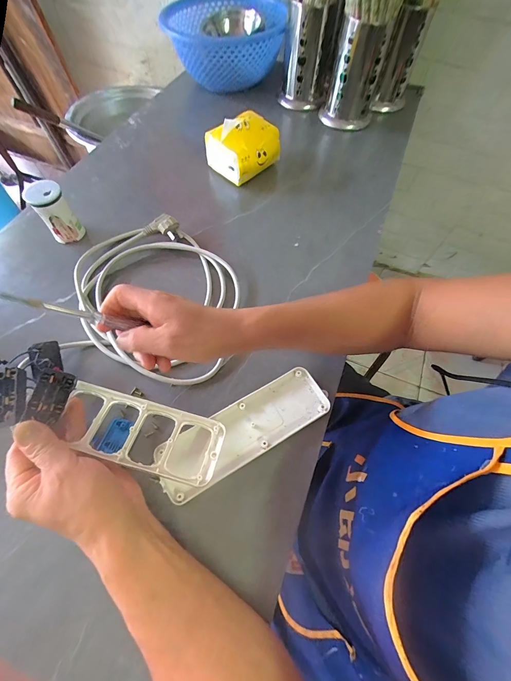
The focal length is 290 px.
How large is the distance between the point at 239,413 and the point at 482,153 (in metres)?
0.960

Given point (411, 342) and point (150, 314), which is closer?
point (150, 314)

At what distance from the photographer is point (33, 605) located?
0.886 ft

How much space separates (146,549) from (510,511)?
27.2 cm

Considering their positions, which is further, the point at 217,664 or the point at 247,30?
the point at 247,30

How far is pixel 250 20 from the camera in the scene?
65.9 cm

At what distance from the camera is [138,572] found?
22.9 centimetres

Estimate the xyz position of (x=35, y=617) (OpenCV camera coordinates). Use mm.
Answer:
(-201, 252, 267)

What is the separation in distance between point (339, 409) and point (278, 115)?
27.02 inches

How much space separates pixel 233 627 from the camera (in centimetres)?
22.7

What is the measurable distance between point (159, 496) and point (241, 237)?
1.258 ft

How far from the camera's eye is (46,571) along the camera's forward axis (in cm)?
28.3

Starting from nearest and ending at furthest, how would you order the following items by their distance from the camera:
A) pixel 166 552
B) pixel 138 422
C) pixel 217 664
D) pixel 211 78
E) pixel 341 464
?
pixel 217 664 < pixel 166 552 < pixel 138 422 < pixel 341 464 < pixel 211 78

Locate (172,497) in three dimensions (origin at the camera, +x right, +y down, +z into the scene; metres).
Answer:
(-0.086, 0.165, 0.306)

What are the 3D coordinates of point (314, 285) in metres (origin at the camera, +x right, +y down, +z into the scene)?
(0.092, -0.086, 0.457)

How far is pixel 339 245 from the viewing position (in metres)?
0.481

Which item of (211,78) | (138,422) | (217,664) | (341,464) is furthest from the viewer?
(211,78)

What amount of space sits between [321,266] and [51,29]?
1.046 meters

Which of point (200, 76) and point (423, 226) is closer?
point (200, 76)

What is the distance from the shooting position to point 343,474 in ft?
1.307

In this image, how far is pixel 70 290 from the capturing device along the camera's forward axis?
1.436 ft

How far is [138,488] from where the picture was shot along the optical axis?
281 millimetres

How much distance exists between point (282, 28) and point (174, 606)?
93.1 centimetres
